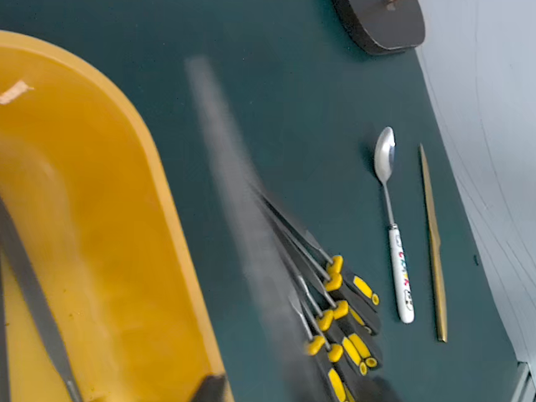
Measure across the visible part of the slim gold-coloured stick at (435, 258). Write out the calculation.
Actual size: about 20.1 cm
Edges: (426, 160), (443, 341)
Size in pixels = sqrt((443 - 426)^2 + (341 - 160)^2) = 182 px
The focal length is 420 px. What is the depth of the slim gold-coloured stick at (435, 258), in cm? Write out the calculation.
Distance = focal length * actual size / size in pixels = 420 * 20.1 / 182 = 46.4 cm
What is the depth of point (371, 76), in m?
0.48
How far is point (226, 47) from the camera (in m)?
0.32
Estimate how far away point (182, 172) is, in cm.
25.8
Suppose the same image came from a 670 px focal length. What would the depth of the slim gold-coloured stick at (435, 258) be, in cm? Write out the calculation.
Distance = focal length * actual size / size in pixels = 670 * 20.1 / 182 = 74.0 cm
